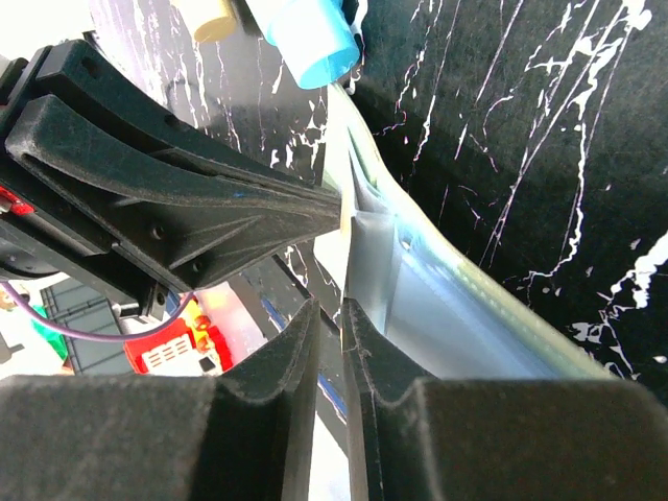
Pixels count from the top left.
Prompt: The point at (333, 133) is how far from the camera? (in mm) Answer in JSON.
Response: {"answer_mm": 175}

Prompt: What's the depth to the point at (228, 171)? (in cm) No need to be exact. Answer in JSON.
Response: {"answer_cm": 17}

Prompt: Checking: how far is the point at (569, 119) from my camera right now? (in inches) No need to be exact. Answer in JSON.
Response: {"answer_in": 4}

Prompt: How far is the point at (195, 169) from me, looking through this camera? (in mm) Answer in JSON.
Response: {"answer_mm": 162}

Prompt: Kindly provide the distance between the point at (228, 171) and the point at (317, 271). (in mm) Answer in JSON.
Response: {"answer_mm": 101}

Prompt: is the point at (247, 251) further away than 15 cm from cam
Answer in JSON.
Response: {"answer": true}

